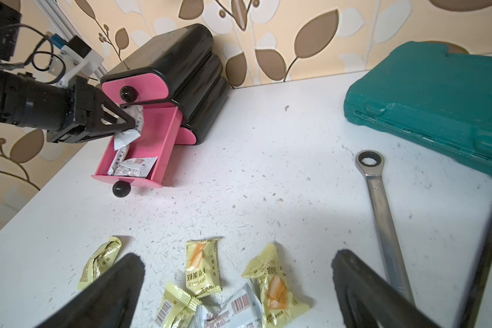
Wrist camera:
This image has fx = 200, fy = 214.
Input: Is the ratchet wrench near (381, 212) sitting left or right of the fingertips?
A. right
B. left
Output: A
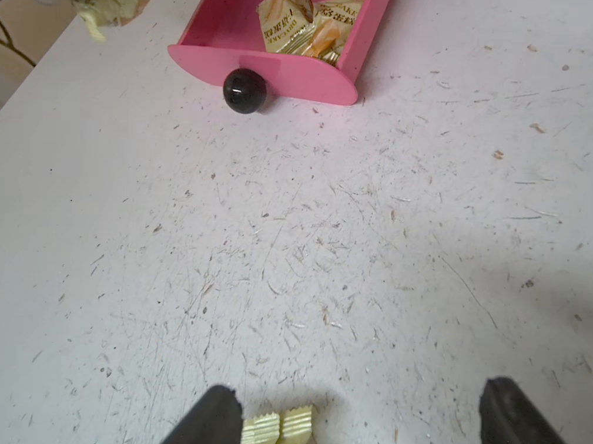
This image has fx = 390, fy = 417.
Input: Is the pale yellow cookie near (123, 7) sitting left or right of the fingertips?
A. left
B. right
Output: A
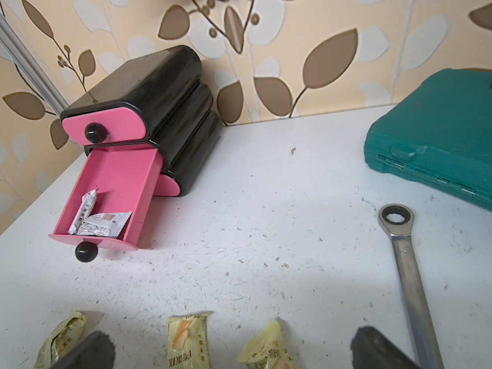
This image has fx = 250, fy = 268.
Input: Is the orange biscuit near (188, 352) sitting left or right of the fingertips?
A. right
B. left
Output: B
